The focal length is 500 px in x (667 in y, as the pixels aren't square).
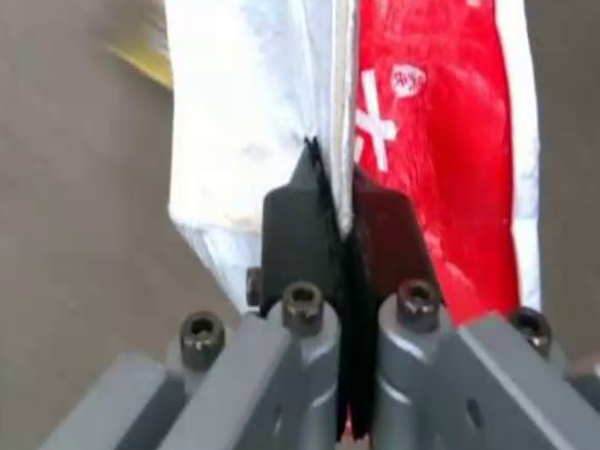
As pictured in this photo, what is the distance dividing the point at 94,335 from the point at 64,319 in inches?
0.81

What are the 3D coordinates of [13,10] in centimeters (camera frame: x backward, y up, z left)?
(-34.5, 11.6, 20.7)

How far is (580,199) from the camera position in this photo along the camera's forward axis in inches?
13.35

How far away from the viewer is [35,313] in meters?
0.306

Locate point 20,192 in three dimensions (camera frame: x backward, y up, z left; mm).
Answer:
(-320, 16, 184)

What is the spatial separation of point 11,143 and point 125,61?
86 mm

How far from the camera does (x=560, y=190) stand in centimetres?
34.2

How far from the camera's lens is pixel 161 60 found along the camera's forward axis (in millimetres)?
334

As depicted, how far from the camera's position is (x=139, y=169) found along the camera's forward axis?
1.075ft

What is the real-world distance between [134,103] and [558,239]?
29.3cm

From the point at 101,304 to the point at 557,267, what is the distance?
293mm

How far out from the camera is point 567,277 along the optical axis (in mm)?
331

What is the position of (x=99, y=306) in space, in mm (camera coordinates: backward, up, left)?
(-309, -38, 125)

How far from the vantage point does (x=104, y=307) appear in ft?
1.015

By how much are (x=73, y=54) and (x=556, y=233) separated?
343mm

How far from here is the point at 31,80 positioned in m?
0.335

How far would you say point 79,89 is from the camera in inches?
13.23

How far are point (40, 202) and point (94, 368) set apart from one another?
9.0 cm
